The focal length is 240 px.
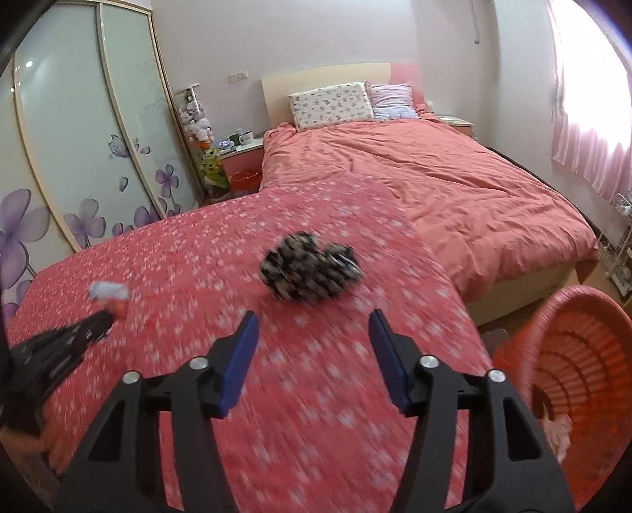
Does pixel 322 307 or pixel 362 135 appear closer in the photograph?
pixel 322 307

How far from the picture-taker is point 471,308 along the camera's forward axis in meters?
0.583

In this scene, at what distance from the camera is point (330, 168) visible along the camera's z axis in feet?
3.497

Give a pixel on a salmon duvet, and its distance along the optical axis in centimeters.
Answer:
(454, 185), 83.1 centimeters

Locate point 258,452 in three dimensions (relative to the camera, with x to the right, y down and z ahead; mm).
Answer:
(-37, 131, 121)

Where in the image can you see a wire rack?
(620,252)

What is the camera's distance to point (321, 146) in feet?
4.529

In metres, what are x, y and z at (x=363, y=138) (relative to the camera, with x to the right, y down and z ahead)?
(0.320, -0.776, 1.424)

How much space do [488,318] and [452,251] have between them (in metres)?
0.298

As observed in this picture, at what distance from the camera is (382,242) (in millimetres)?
259

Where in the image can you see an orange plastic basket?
[572, 379]

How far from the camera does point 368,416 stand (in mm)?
133

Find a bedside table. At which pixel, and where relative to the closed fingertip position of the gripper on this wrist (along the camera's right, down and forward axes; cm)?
(241,152), offset (-59.7, -89.5, 164.7)

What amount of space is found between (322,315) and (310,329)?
1.7 centimetres

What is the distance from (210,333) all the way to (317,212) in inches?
8.06

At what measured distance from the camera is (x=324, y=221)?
0.306 meters

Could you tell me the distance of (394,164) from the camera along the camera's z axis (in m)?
1.056

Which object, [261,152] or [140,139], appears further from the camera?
[261,152]

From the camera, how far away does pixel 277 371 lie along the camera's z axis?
0.554ft

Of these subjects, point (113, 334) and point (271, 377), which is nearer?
point (271, 377)

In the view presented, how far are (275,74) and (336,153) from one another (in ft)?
4.014
